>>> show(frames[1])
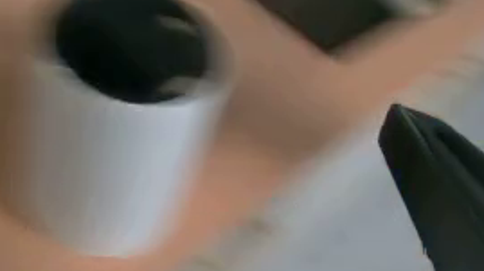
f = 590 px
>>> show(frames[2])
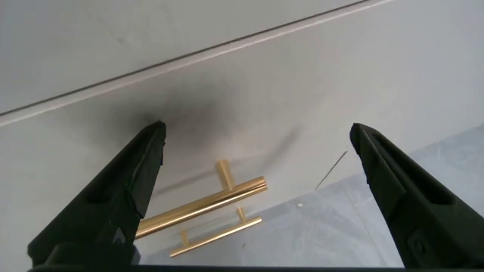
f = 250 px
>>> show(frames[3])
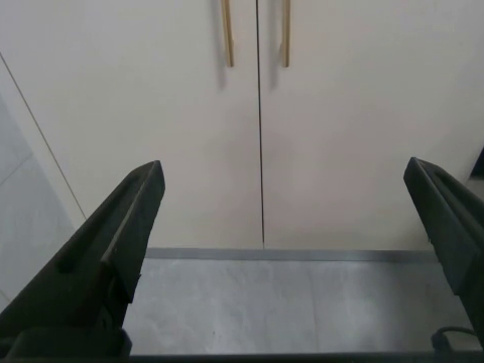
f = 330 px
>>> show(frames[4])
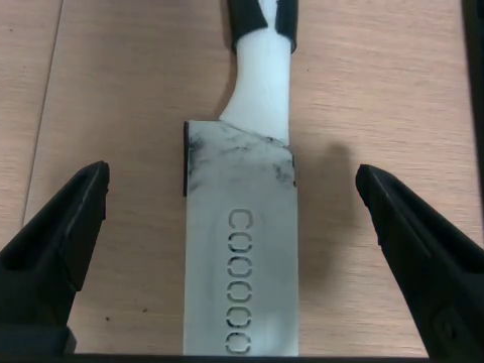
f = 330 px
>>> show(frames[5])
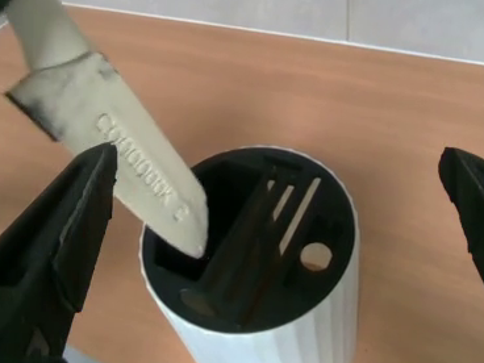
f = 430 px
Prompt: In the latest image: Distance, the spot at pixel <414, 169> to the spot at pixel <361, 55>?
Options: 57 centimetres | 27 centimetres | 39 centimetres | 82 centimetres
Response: 27 centimetres

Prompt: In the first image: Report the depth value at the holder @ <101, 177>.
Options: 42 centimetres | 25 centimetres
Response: 42 centimetres

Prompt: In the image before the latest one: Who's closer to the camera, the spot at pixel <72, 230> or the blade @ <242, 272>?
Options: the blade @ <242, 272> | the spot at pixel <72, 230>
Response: the spot at pixel <72, 230>

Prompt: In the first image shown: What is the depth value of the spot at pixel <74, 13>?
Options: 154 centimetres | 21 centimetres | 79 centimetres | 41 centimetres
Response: 41 centimetres

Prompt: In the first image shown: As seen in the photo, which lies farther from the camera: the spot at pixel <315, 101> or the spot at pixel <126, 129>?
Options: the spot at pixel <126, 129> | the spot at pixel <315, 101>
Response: the spot at pixel <315, 101>

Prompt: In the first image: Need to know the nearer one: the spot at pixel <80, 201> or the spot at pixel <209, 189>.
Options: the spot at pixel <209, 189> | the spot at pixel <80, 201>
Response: the spot at pixel <80, 201>

